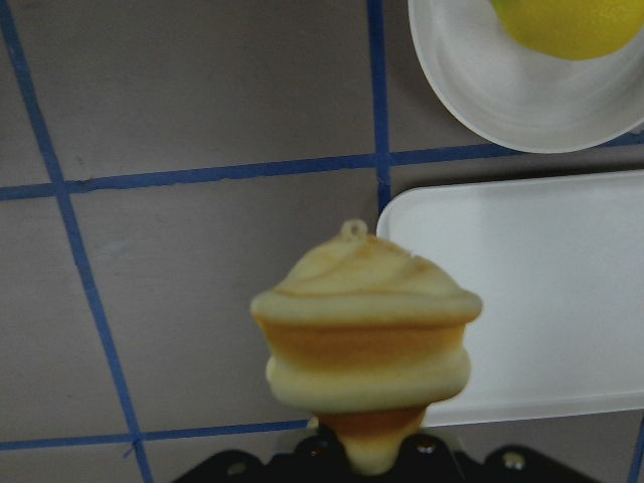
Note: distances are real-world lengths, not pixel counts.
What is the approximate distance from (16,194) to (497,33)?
14.15 inches

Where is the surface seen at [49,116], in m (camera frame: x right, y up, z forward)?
(-0.191, 0.087, 0.325)

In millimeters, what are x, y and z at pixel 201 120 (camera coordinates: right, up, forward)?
(-86, 85, 328)

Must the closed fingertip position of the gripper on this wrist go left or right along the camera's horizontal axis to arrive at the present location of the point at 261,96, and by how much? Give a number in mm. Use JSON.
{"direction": "left", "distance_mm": 55}

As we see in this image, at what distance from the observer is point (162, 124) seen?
0.33m

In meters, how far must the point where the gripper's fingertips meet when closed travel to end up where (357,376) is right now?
0.04

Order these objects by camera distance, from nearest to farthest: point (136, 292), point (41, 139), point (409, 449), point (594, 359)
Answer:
point (409, 449), point (41, 139), point (136, 292), point (594, 359)

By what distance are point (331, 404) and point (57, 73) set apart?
30.6 centimetres

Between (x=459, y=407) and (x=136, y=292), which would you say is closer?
(x=136, y=292)

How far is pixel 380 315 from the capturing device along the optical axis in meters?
0.12

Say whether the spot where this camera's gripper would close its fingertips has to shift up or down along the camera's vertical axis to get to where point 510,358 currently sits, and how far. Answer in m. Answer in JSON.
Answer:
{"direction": "down", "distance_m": 0.044}

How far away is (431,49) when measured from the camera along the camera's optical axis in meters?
0.30

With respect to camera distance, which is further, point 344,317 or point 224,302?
point 224,302

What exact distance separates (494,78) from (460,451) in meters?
0.27

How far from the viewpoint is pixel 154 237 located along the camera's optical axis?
1.184ft

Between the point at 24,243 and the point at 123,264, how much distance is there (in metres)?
0.08

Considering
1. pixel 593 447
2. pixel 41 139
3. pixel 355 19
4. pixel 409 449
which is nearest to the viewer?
pixel 409 449

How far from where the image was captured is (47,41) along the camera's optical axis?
1.008 feet

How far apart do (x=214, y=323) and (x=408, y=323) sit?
0.29 meters

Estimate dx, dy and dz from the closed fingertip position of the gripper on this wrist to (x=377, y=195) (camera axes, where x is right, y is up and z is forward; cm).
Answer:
(2.9, 9.2, 19.1)

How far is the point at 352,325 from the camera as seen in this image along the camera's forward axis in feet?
0.40

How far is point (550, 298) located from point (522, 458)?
313mm

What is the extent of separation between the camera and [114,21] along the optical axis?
30.3 cm

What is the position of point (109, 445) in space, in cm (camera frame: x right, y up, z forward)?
(-20.2, -19.2, 43.9)

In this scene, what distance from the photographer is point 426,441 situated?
0.11 metres

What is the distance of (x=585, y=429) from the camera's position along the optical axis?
440mm

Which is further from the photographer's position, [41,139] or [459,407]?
[459,407]
